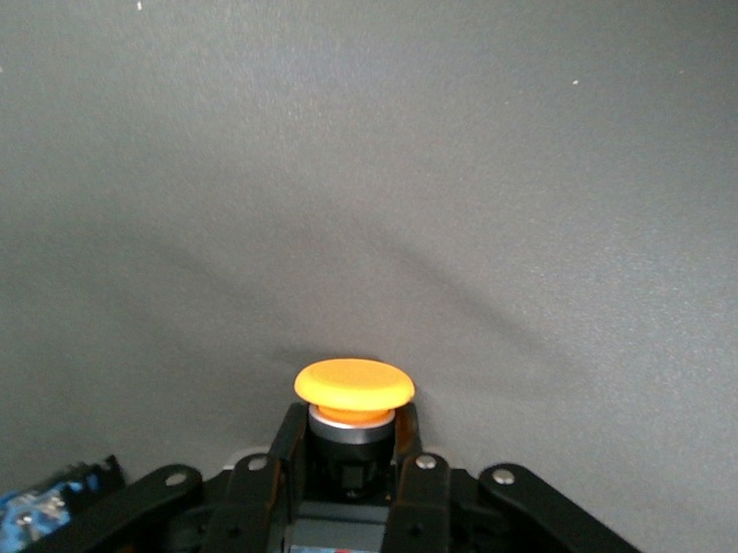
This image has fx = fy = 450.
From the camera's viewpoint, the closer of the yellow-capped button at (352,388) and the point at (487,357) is the yellow-capped button at (352,388).
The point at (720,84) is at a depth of 16 cm.
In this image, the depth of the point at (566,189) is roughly 17 cm.
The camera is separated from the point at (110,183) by 17 cm.
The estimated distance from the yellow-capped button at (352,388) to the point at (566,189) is 11 cm.
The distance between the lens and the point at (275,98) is 17 cm.
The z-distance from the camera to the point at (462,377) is 17 cm.
